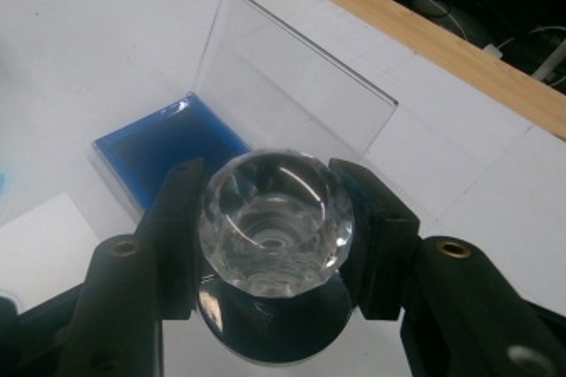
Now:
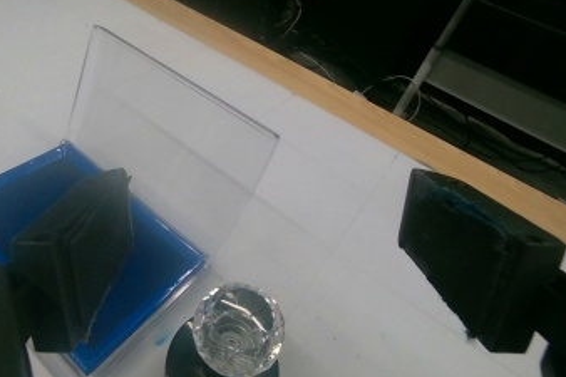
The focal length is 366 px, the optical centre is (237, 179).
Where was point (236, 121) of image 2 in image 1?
[355, 85]
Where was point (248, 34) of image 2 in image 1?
out of view
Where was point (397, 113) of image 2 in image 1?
[540, 75]
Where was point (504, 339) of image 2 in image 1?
on the gripper
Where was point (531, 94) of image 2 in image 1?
out of view
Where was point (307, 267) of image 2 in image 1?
hidden
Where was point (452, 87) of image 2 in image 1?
out of view
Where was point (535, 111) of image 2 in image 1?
out of view
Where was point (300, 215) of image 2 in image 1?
[406, 181]
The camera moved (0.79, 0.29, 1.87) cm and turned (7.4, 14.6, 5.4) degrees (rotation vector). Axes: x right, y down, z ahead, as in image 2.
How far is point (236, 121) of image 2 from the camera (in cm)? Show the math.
Same point in image 1: (355, 85)
Lens distortion: small
Corrected for the turn = (355, 85) rotated by (-7.4, -14.6, -5.4) degrees = (250, 132)
Parallax in x = 250 − 236 = 14 px
Pixels from centre = 250 − 237 = 13 px
Depth = (focal length × move right − pixels from centre × move ahead) / parallax = (366 × 0.79 − 13 × 1.87) / 14 = (289.14 − 24.31) / 14 = 264.83 / 14 = 18.9 cm
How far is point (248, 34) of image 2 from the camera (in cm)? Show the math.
Same point in image 1: out of view, so can't triangulate
Depth ≈ 162.8 cm
